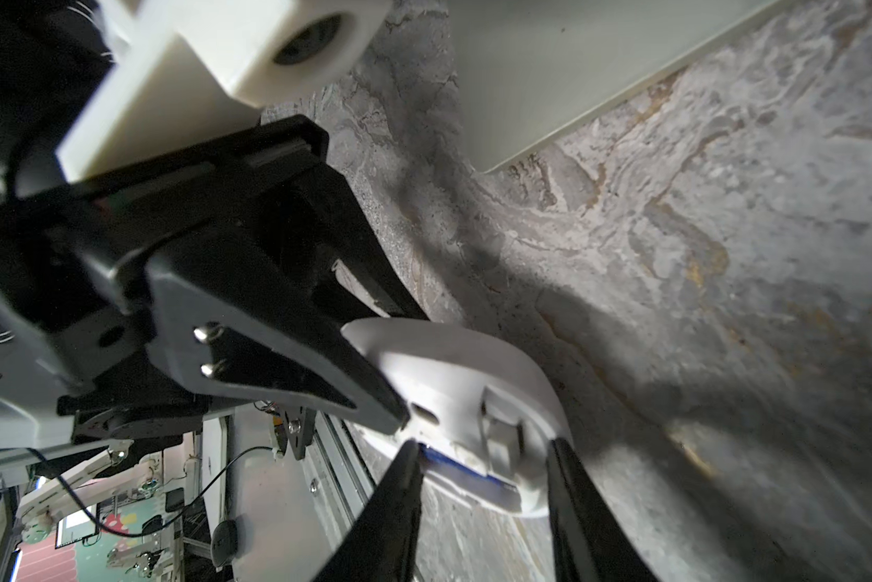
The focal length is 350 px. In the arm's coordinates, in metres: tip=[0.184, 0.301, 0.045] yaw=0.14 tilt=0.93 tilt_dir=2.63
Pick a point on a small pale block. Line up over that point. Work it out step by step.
Small pale block: pixel (501, 438)
Where the gripper would land: (503, 455)
Offset right in the picture ≈ 0.000 m
Offset up in the picture ≈ 0.005 m
Picture right, in the arm's axes = (cos(yaw), sin(yaw)) = (cos(0.14), sin(0.14)) = (0.990, 0.140)
Picture up, in the arm's axes = (-sin(yaw), cos(yaw)) = (-0.140, 0.990)
Move = offset right × picture right + offset up × picture up = 0.000 × (0.990, 0.140) + 0.005 × (-0.140, 0.990) = (-0.001, 0.005) m
Goal = tip + move = (0.184, 0.301) + (-0.001, 0.005) = (0.183, 0.306) m
Length of the move = √((-0.001)² + 0.005²) = 0.005 m
Lined up before moving (within 0.02 m)? 0.005 < 0.02, so yes
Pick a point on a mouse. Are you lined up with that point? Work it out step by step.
Mouse: pixel (461, 377)
Where the gripper would land: (503, 455)
Offset right in the picture ≈ -0.009 m
Offset up in the picture ≈ 0.020 m
Picture right, in the arm's axes = (cos(yaw), sin(yaw)) = (cos(0.14), sin(0.14)) = (0.990, 0.140)
Picture up, in the arm's axes = (-sin(yaw), cos(yaw)) = (-0.140, 0.990)
Move = offset right × picture right + offset up × picture up = -0.009 × (0.990, 0.140) + 0.020 × (-0.140, 0.990) = (-0.012, 0.019) m
Goal = tip + move = (0.184, 0.301) + (-0.012, 0.019) = (0.172, 0.320) m
Length of the move = √((-0.012)² + 0.019²) = 0.022 m
Lined up (within 0.02 m)? 0.022 ≥ 0.02, so no
